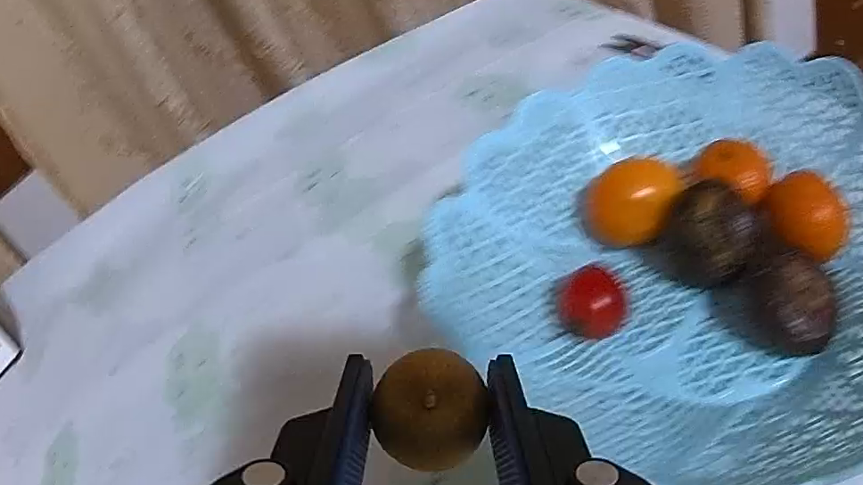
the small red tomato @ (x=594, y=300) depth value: 20.4 cm.
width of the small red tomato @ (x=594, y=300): 2.8 cm.
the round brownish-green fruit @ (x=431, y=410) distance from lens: 10.6 cm.
